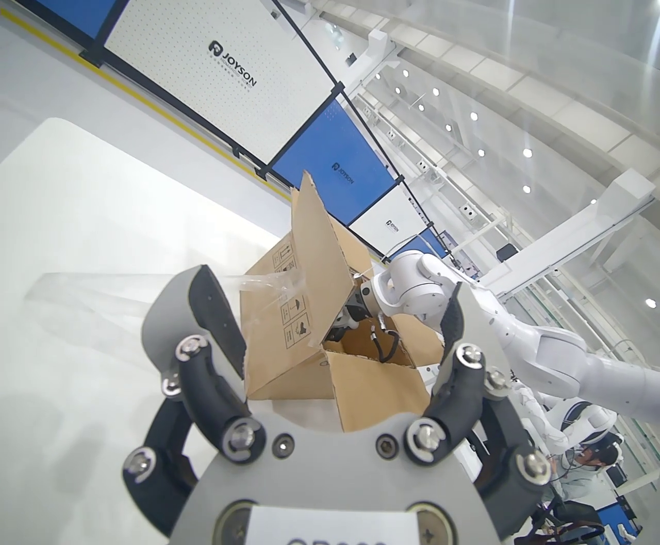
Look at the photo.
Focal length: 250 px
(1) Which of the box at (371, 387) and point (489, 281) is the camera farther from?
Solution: point (489, 281)
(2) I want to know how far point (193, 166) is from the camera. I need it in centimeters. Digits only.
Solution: 178
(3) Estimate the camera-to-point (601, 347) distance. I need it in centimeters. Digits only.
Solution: 645
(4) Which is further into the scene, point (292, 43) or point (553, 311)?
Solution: point (553, 311)
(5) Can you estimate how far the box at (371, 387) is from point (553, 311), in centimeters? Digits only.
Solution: 953
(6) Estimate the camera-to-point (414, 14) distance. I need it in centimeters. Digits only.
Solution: 653
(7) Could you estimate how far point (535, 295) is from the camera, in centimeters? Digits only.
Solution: 742
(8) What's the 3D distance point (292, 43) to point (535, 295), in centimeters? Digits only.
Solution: 897
